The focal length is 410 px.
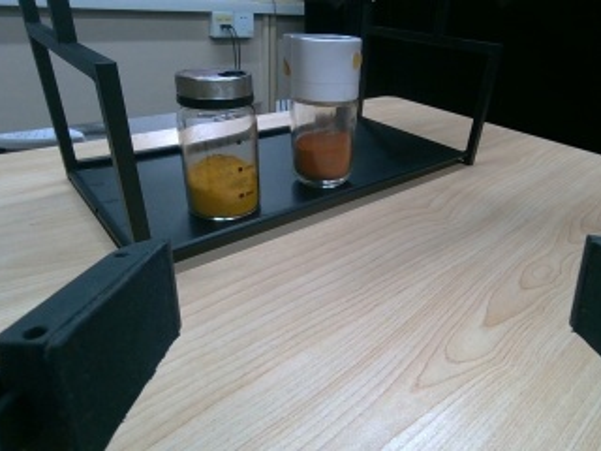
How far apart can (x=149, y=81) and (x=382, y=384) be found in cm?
167.0

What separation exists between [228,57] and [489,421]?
1.841 m

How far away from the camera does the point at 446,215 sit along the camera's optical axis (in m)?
0.390

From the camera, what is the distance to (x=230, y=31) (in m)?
1.746

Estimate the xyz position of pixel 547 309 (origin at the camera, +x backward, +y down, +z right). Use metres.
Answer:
(-0.271, 0.058, 0.172)

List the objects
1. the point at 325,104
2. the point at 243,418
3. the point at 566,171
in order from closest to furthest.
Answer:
the point at 243,418
the point at 325,104
the point at 566,171

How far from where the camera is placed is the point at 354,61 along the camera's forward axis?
14.47 inches

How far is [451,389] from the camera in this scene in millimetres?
213

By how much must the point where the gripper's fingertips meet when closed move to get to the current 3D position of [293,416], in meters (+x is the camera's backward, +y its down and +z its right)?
(-0.086, 0.085, -0.021)

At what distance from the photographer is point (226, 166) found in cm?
32.1

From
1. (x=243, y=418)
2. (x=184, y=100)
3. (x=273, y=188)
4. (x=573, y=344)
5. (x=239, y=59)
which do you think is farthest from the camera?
(x=239, y=59)

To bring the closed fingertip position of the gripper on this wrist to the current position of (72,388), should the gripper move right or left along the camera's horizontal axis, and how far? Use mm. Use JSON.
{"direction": "left", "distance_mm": 51}

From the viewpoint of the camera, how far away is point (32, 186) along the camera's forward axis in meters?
0.412

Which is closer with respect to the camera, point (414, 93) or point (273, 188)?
point (273, 188)

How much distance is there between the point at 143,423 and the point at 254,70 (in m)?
1.883

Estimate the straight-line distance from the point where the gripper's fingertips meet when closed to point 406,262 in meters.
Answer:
0.216

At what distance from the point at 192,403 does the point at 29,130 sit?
156.6 cm

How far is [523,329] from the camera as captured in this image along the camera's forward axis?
254 mm

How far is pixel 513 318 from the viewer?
263mm

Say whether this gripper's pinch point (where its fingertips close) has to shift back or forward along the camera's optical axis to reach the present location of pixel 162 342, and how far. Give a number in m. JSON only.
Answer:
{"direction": "back", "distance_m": 0.023}

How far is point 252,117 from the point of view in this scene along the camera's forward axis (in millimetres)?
321

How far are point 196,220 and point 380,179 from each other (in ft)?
0.625

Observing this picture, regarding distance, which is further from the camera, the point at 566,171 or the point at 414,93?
the point at 414,93

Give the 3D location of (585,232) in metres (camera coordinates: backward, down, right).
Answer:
(-0.369, 0.006, 0.272)

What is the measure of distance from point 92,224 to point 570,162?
589 mm

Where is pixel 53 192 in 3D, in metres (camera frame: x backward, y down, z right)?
(-0.403, -0.031, -0.233)
